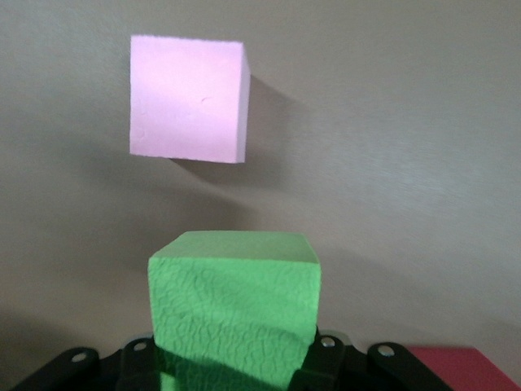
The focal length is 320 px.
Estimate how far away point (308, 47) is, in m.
0.21
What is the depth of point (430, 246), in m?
0.23
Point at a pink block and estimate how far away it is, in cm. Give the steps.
Pixel: (189, 83)
Edge pixels: (184, 158), (192, 39)
Apparent size = sqrt((192 - 184)^2 + (158 - 39)^2) = 119 px
Real size ≈ 6.2 cm
Depth = focal length * real size / apparent size = 320 * 6.2 / 119 = 16.7 cm
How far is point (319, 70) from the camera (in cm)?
21.6
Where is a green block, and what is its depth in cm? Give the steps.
Pixel: (234, 295)
Edge pixels: (151, 311), (317, 311)
Apparent size = 317 - 151 = 166 px
Real size ≈ 5.8 cm
Depth = focal length * real size / apparent size = 320 * 5.8 / 166 = 11.2 cm
